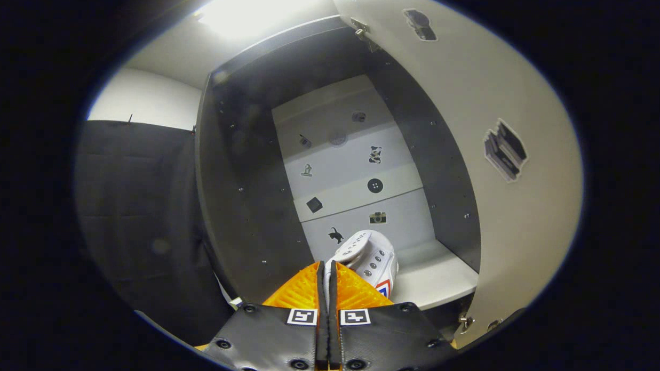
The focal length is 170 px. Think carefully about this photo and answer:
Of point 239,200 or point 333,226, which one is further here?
point 333,226

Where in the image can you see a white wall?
[150,99]

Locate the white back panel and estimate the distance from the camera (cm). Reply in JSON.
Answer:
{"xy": [347, 158], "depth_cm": 45.4}

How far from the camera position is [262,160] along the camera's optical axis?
1.326 ft

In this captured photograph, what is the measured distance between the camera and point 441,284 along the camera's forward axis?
191 mm

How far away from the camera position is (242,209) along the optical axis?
0.284 meters

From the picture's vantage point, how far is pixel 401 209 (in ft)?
1.322

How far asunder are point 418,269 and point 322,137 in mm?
447

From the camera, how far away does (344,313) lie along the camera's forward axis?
0.061 m

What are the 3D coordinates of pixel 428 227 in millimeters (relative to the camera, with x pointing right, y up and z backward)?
(248, -121, -381)

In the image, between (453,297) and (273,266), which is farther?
(273,266)

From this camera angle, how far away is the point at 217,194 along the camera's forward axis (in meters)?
0.239

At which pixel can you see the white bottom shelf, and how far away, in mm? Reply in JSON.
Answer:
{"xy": [438, 275], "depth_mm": 219}

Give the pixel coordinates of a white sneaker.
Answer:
(373, 259)

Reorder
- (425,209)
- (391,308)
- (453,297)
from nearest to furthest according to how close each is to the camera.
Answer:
(391,308), (453,297), (425,209)

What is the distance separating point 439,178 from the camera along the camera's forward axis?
26.7 cm

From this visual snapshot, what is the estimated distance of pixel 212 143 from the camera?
10.14 inches

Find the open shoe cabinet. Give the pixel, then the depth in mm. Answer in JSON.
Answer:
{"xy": [240, 169], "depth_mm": 319}

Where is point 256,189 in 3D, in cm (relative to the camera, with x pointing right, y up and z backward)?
(-15.5, -0.9, -34.6)

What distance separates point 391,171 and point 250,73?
0.461 m

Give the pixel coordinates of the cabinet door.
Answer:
(497, 206)

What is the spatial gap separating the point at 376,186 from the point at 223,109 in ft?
1.398

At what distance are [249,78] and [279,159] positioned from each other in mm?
284
